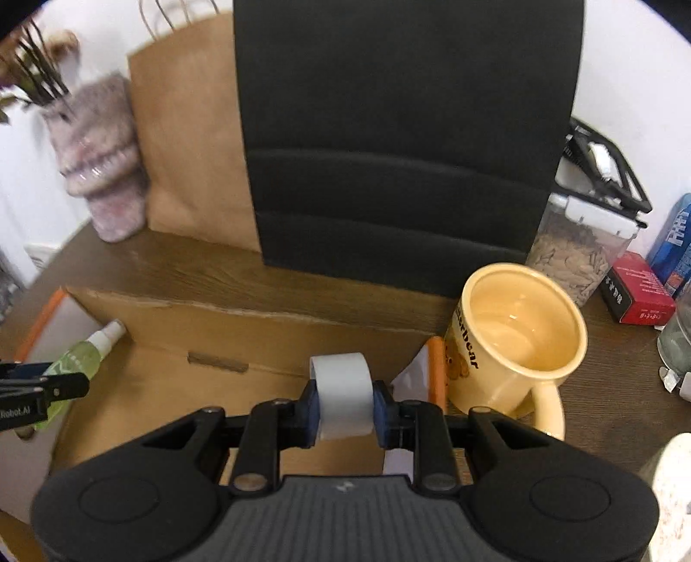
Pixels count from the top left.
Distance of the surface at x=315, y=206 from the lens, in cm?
About 27.0cm.
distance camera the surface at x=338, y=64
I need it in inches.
It's 6.9in away.
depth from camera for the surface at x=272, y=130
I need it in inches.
That's 8.9in.
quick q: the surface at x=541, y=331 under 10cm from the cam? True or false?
false
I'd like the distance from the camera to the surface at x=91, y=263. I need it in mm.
Looks like 357mm.
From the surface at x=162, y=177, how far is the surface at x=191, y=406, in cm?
Around 29.6cm.
